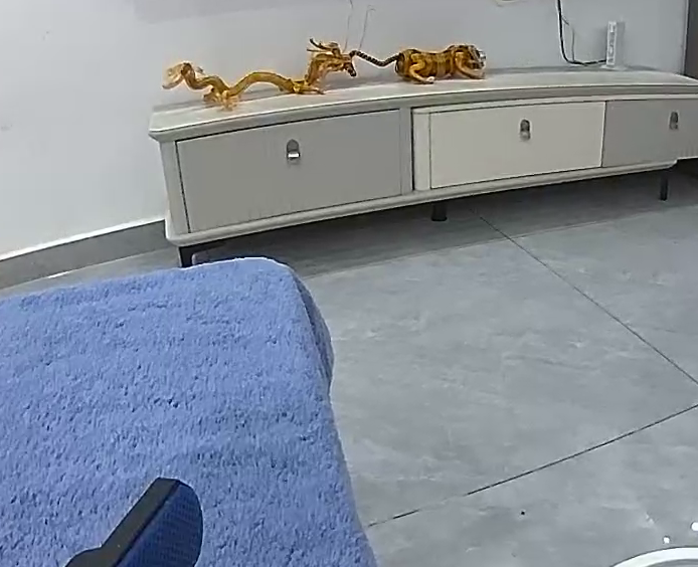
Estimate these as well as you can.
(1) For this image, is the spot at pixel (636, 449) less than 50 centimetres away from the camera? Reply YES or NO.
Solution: NO
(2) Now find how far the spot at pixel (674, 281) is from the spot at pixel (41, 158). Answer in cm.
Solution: 172.0
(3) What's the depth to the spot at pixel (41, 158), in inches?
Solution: 62.0
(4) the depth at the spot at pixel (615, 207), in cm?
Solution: 181.4
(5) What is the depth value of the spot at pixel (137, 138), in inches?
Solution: 64.0
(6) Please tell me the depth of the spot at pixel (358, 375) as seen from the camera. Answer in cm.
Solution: 114.4
